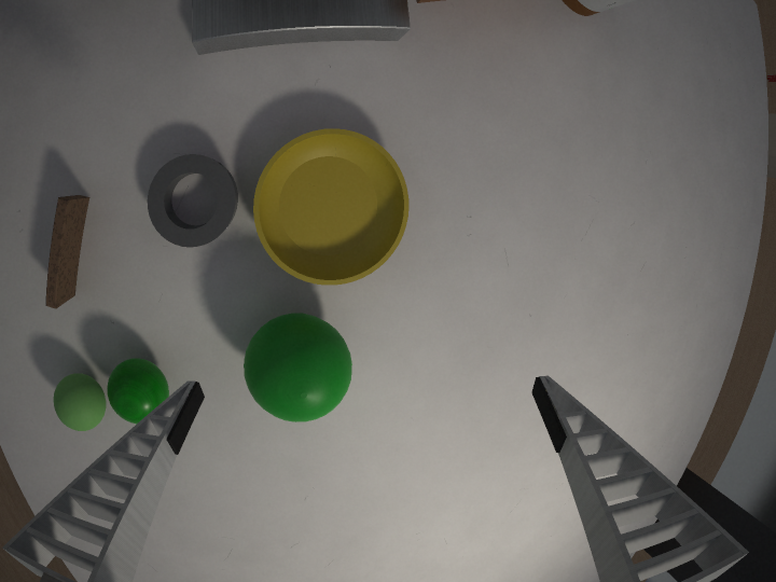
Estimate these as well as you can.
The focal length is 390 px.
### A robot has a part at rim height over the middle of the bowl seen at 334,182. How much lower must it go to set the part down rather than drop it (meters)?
around 0.018 m

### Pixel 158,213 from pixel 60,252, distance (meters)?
around 0.066 m

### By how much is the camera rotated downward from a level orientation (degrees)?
around 66°

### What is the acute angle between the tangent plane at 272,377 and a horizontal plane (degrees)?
around 35°

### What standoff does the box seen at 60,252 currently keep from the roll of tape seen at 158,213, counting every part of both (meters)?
around 0.047 m

